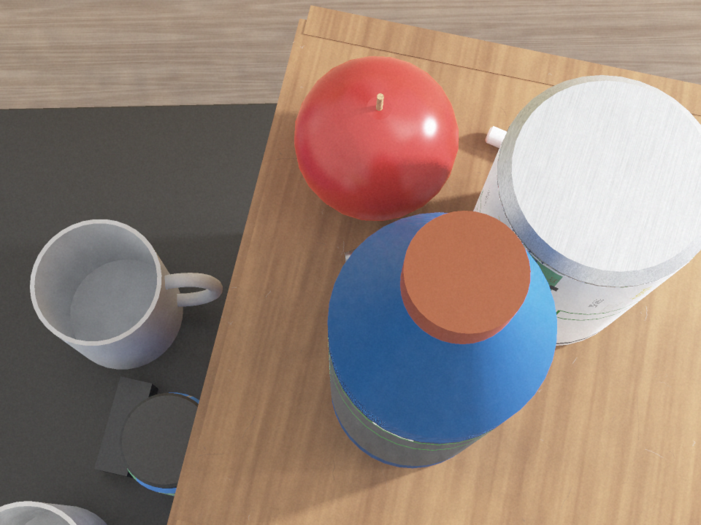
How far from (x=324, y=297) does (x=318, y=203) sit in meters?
0.04

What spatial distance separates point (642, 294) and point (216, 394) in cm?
17.6

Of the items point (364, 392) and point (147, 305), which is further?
point (147, 305)

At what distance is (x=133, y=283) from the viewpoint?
30.53 inches

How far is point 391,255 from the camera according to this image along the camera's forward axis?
0.27 meters

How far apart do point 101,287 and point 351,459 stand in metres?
0.42

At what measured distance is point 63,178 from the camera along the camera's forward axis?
0.80 metres

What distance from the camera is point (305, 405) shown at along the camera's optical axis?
41.1 centimetres

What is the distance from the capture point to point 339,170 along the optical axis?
38.4cm

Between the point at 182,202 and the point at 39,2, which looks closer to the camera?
the point at 182,202

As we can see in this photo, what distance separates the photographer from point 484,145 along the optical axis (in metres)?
0.44

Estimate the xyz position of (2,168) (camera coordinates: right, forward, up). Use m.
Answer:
(-0.282, 0.804, 0.077)

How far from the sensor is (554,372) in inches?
16.37

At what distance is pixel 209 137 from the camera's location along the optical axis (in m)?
0.81

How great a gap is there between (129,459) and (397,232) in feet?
1.33

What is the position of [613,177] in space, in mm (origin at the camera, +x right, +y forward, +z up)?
(85, 322, 28)

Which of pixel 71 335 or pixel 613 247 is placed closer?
pixel 613 247
